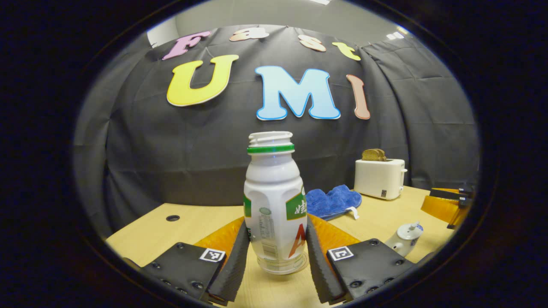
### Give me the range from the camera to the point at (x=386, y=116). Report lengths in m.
0.578

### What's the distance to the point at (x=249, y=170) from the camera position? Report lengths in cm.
10.1

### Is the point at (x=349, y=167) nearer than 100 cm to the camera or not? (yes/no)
Yes.

